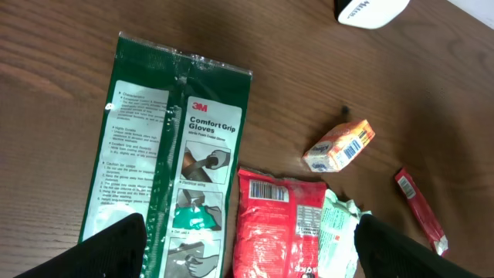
Query: Can you tell me which is farther away, the white barcode scanner or the green glove pack at (175,107)?
Result: the white barcode scanner
Query: From where the camera stands, is the red stick packet at (417,203) or the small orange box closer?
Result: the small orange box
Query: The small orange box, length end to end, in inches?
Result: 3.4 inches
